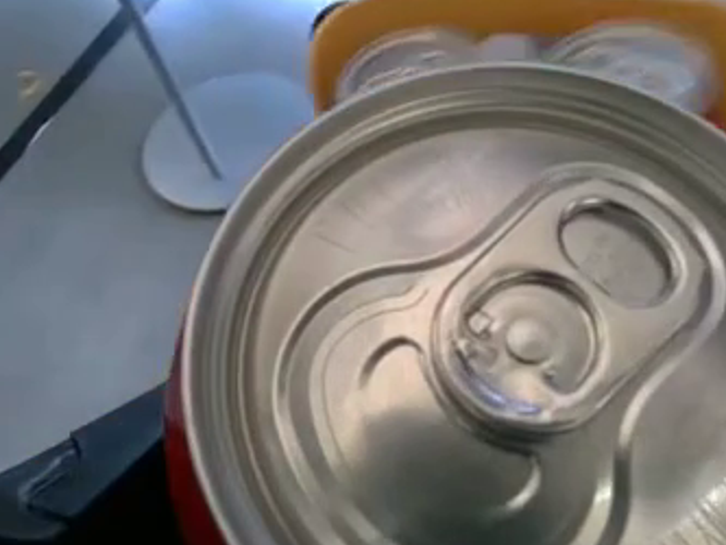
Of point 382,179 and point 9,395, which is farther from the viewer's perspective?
point 9,395

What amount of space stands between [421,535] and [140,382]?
1.336 m

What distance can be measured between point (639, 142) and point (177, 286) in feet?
4.611

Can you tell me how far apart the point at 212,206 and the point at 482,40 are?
1.261 metres

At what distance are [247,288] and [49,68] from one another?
204.4 centimetres

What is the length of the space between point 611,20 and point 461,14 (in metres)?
0.058

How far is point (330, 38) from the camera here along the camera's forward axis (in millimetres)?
273

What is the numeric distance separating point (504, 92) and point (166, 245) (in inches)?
57.80

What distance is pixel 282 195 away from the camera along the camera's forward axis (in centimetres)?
6.0

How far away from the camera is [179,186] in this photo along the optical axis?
153.8 centimetres

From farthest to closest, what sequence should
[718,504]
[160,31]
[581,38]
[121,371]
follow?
[160,31] → [121,371] → [581,38] → [718,504]

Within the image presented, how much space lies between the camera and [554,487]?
5.0cm

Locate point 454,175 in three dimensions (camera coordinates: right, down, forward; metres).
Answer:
(0.008, -0.009, 0.064)

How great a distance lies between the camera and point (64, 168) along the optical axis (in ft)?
5.387

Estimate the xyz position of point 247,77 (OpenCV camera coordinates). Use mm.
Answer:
(-276, -466, 1683)

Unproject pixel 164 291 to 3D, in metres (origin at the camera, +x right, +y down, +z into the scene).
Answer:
(-0.395, 0.037, 1.410)

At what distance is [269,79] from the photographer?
166.8cm

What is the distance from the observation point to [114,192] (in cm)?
157.7

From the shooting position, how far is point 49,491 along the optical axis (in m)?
0.064

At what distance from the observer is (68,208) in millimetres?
1575

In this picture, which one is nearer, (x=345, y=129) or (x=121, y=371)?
(x=345, y=129)

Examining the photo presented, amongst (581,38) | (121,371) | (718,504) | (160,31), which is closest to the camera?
(718,504)
